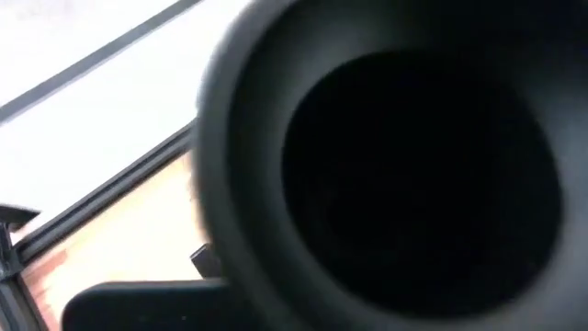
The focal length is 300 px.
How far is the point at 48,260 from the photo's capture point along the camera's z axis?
0.34 m

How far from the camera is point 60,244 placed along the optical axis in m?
0.34

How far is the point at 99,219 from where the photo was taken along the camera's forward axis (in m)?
0.36

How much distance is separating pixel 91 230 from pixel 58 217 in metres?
0.04

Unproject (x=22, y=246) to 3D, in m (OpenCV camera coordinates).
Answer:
(-0.314, 0.090, 0.337)

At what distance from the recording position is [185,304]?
3.6 centimetres

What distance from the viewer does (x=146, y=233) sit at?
0.35 metres

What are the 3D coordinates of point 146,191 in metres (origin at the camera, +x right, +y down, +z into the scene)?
(-0.185, 0.029, 0.366)

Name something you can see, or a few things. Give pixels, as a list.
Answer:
- black candle stick holder (404, 175)

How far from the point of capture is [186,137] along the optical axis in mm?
375

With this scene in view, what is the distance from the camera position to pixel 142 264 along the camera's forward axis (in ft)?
1.10

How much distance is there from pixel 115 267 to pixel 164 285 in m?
0.37

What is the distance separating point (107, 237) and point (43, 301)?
3.39 inches

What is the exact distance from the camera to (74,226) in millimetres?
352

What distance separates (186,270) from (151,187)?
0.371 feet
